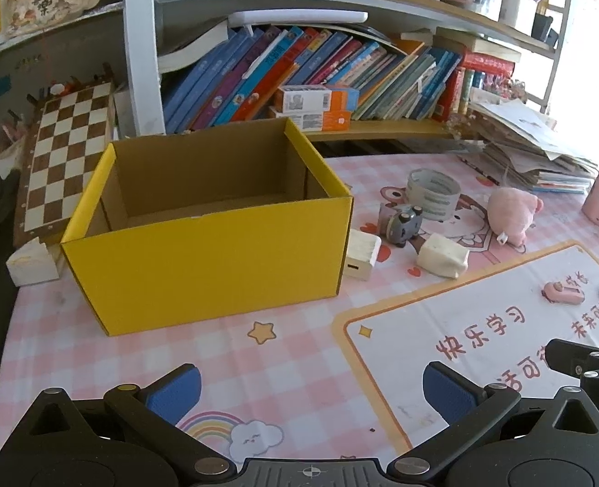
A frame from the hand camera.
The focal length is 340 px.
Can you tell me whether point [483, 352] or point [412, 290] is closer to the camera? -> point [483, 352]
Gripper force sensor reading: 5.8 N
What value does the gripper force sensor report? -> The gripper force sensor reports 5.8 N.
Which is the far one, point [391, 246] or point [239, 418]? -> point [391, 246]
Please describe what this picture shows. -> The picture shows a robot gripper facing a table with a pink checked covering, on which an open yellow box, a roll of tape, a pink plush toy and other small items rest in front of a shelf of books.
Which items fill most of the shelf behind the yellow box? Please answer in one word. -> Books
